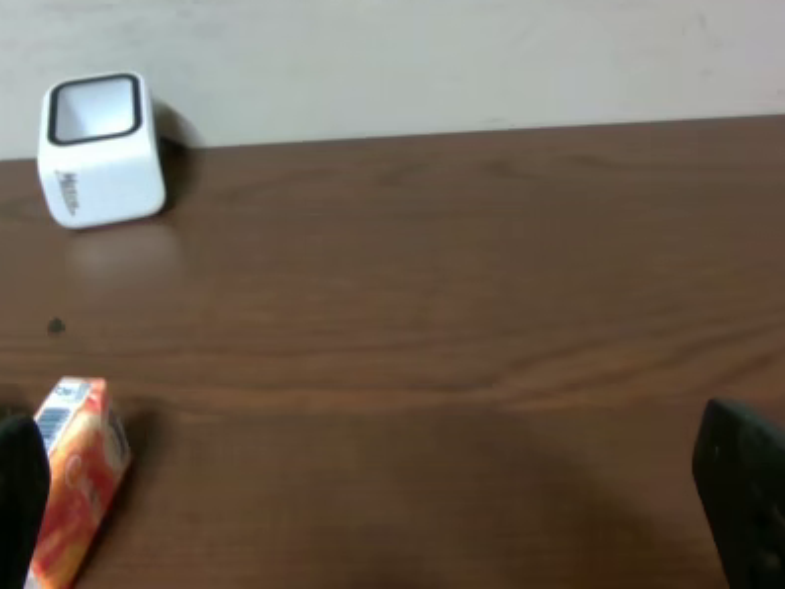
Query: How far in the gripper's pointing direction does the orange box located at x=78, y=420 lie beyond the fingertips? I need it in centimetres.
Result: About 12.9 cm, forward only.
Query: Which way should the end effector shift to line up with the orange box located at x=78, y=420, left or right?
Result: For the orange box located at x=78, y=420, it's left.
